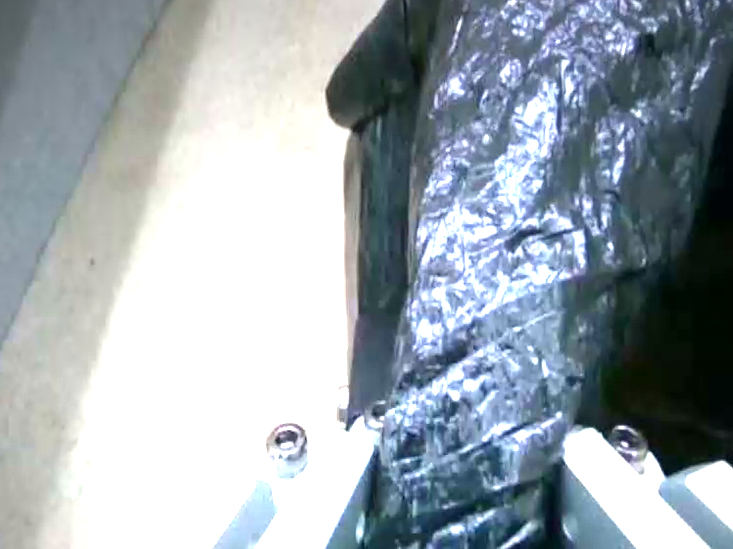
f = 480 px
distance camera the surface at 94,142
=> about 58.6 cm
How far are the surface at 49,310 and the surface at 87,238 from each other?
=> about 7.0 cm
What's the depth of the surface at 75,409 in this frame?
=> about 46.5 cm
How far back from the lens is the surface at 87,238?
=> about 53.7 cm
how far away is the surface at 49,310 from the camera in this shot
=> about 50.9 cm
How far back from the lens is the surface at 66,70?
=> about 52.1 cm
